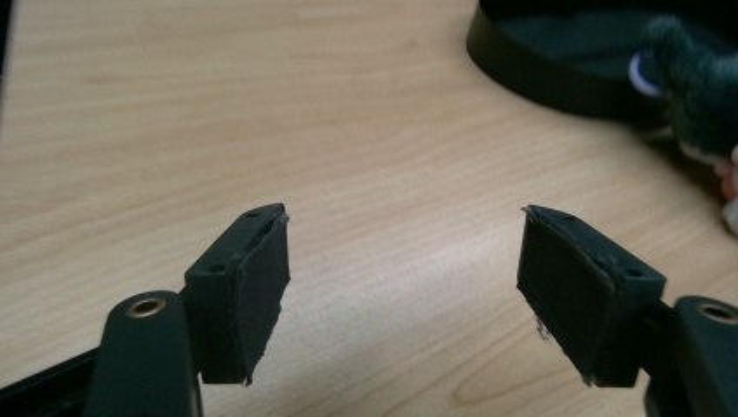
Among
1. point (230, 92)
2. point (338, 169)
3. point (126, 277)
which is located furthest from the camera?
point (230, 92)

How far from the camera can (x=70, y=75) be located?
0.699 feet

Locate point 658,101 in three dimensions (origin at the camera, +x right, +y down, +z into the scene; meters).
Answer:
(0.185, -0.069, 0.240)

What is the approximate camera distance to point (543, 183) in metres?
0.203

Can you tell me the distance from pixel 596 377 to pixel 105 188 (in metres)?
0.191

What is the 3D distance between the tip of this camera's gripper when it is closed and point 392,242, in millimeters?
53

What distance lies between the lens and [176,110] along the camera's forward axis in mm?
205

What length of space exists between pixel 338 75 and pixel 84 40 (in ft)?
0.530

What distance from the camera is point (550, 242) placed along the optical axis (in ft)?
0.288

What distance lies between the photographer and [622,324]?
68mm

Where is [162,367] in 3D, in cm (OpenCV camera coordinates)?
(-2.8, 2.2, 5.2)

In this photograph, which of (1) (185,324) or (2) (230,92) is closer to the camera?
(1) (185,324)

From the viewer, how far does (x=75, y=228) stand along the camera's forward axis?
152 mm

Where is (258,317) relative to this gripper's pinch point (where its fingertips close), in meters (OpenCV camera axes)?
(-0.033, 0.016, -0.034)

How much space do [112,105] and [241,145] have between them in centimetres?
7.7

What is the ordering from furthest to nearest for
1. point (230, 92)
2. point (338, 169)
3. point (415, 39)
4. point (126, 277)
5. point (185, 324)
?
point (415, 39), point (230, 92), point (338, 169), point (126, 277), point (185, 324)

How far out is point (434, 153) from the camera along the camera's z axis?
20.7cm

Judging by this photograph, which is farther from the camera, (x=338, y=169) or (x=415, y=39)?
(x=415, y=39)

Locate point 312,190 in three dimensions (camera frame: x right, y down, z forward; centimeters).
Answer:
(-2.7, -0.9, 18.0)

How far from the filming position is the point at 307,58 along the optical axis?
0.254 meters

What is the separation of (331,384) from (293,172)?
10.0 cm

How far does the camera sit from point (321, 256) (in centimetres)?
15.8

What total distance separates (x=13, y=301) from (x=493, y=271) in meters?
0.181

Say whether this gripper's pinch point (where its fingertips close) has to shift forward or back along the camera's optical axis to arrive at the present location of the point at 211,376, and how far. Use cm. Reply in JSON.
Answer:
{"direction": "back", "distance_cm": 4.2}

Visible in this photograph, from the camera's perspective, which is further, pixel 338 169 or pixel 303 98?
pixel 303 98

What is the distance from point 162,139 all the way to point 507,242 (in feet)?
0.577

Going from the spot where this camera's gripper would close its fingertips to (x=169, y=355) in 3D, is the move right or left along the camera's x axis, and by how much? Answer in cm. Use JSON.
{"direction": "left", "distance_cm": 3.8}
